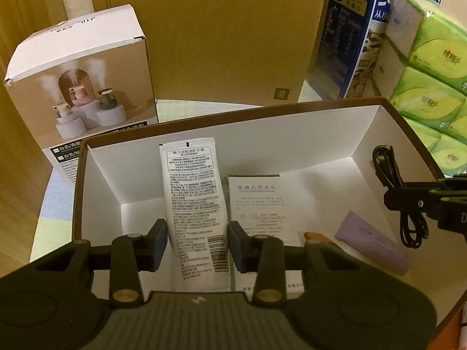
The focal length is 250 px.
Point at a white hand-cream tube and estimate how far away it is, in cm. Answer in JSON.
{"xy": [193, 207], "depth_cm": 15.9}
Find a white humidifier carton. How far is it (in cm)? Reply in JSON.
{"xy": [80, 88], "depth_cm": 18.7}
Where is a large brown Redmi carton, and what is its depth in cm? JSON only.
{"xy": [221, 23], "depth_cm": 27.9}
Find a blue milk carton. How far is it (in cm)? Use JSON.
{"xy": [356, 23], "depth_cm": 25.6}
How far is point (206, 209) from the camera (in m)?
0.158
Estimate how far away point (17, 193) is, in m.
0.233
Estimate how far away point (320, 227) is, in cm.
25.7
